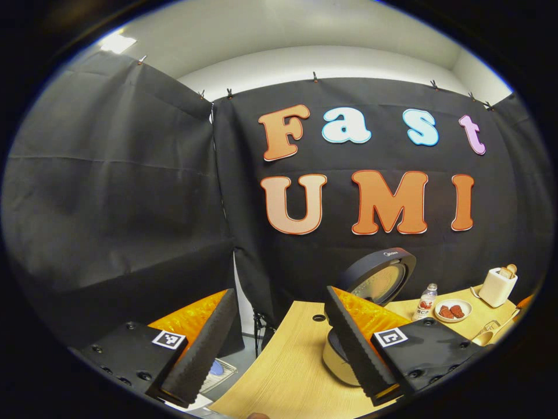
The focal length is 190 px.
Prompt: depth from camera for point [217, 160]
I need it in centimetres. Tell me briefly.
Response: That's 99 cm.

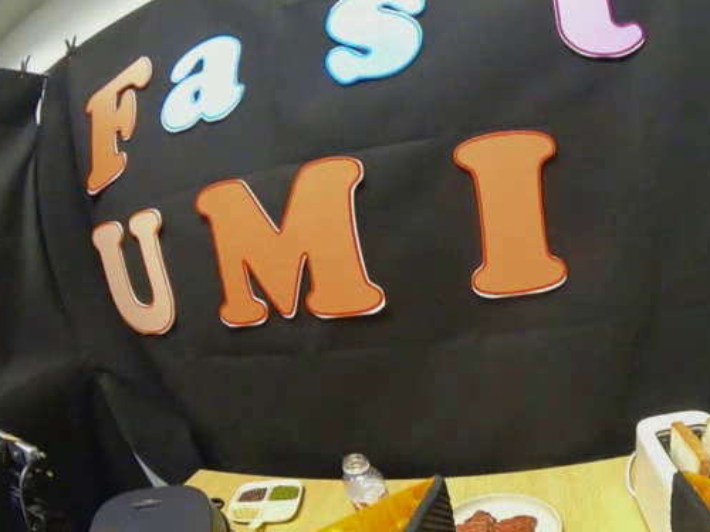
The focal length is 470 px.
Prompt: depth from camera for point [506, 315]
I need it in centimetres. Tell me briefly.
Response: That's 74 cm.

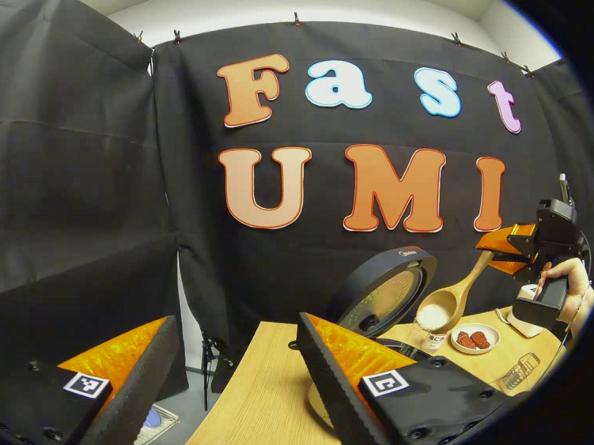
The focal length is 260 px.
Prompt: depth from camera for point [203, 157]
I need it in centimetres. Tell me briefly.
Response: That's 88 cm.

